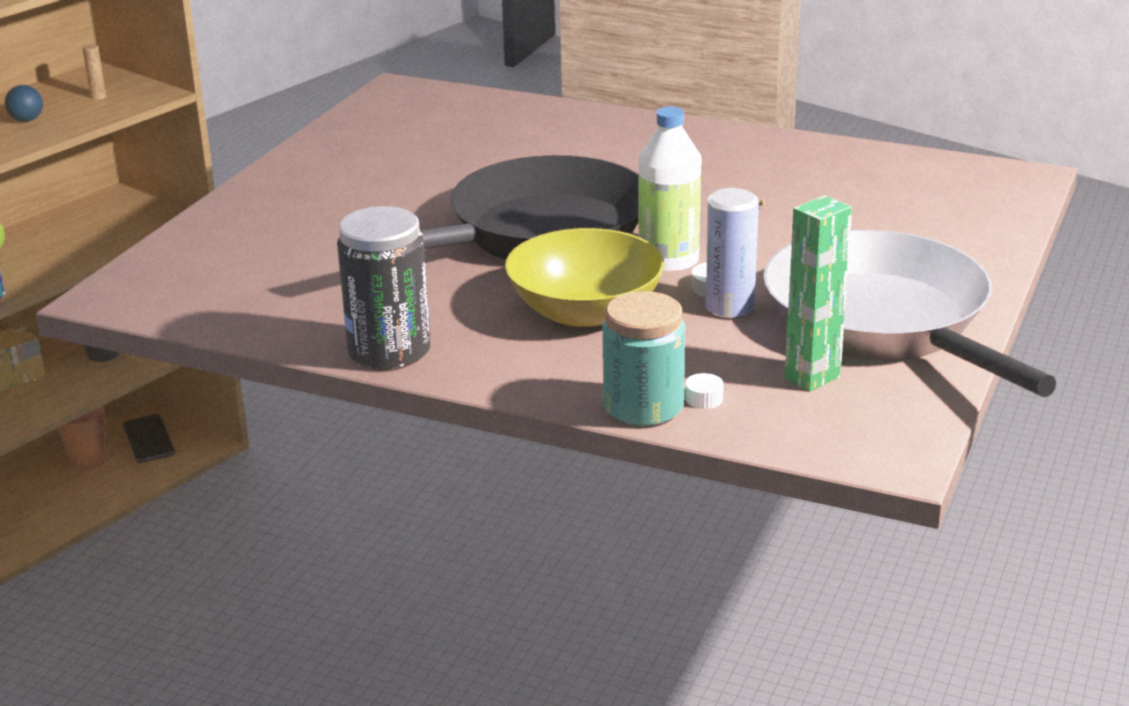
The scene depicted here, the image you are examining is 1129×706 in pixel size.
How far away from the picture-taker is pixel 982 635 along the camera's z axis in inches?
100.59

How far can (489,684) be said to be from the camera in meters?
2.482

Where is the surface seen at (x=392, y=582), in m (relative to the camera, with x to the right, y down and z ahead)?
(-0.273, 0.364, 2.700)

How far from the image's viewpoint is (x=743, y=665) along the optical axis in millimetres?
2507

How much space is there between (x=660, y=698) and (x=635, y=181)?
80.9 cm

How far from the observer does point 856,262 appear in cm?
191.1

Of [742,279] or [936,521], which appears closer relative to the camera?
[936,521]

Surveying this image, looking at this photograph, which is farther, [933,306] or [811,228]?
[933,306]

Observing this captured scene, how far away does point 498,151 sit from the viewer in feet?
7.368

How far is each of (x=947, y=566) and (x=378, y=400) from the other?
4.238 ft

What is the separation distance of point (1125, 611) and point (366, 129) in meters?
1.358

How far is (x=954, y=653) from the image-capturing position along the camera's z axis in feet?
8.271

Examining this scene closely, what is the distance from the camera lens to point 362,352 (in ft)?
5.718

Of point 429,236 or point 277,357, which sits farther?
point 429,236

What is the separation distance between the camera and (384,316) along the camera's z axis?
1.714 meters

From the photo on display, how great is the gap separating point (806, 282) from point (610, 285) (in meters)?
0.303

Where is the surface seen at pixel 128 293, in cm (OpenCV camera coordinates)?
(-49.2, -6.7, 191.3)
